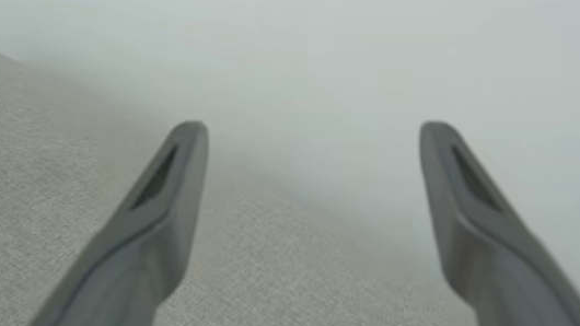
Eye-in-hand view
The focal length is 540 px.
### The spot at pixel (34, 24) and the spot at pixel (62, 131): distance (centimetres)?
41.1cm

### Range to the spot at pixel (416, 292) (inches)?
16.3in

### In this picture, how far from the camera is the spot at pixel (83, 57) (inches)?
30.6in

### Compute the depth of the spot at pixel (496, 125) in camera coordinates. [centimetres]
50.7cm

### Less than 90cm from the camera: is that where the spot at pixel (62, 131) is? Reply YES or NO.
YES

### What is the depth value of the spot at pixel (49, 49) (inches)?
32.0in

